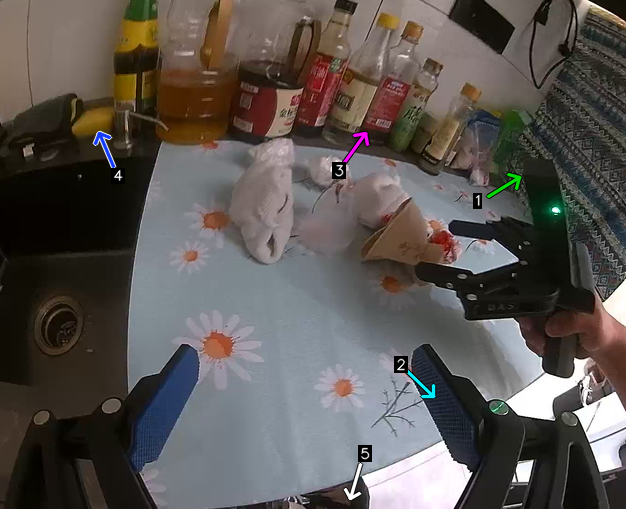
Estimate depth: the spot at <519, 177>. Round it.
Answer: The camera is 0.65 m from the spot at <519, 177>.
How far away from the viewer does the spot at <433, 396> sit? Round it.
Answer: About 0.09 m from the camera.
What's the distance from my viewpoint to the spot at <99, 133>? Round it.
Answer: I'd say 0.32 m.
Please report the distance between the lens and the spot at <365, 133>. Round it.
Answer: 0.48 m from the camera.
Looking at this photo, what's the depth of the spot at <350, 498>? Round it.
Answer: Close to 0.41 m.
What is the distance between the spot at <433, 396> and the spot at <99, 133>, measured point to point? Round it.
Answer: Approximately 0.50 m.
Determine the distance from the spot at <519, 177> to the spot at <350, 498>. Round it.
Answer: Around 0.92 m.
